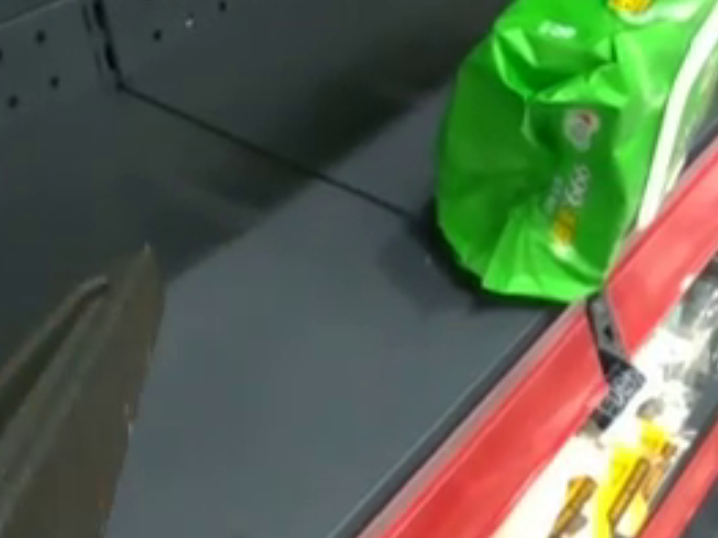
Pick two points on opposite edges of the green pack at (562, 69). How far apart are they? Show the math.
Actual size ~ 6.9 cm
Opposite edges: (484, 37), (665, 112)
Size in the image = sqrt((665 - 484)**2 + (112 - 37)**2) = 196 px
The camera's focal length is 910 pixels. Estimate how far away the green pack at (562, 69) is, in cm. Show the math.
Depth = focal length * actual size / size in the image = 910 * 6.9 / 196 = 32.0 cm
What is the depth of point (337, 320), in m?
0.364
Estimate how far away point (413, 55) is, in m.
0.537
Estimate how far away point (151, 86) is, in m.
0.517
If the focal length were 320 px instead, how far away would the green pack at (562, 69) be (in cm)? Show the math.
Depth = focal length * actual size / size in the image = 320 * 6.9 / 196 = 11.3 cm
